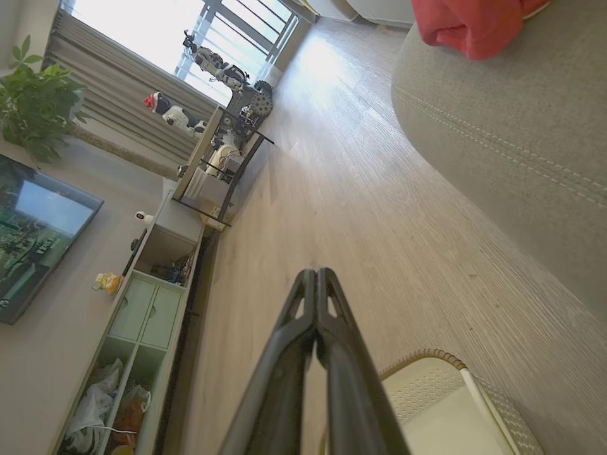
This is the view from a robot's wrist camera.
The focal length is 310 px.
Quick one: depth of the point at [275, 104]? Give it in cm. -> Roughly 307.1cm.
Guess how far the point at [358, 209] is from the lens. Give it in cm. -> The depth is 99.9cm.
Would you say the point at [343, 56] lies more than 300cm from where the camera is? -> No.
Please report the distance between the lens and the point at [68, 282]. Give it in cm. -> Roughly 203.5cm.
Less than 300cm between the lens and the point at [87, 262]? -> Yes.
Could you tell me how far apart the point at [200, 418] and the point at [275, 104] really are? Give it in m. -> The distance is about 2.658m.
